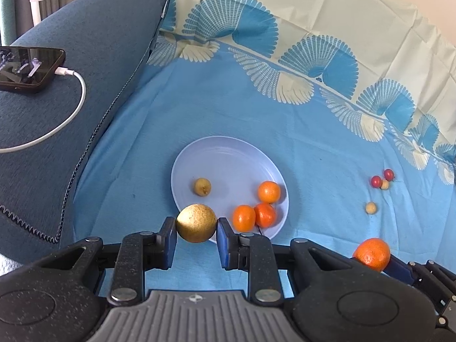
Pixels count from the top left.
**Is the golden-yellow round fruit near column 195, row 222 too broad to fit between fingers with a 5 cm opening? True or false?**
false

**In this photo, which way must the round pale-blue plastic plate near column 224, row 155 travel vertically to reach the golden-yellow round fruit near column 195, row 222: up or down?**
down

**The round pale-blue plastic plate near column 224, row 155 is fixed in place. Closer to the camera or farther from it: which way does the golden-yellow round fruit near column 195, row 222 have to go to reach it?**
farther

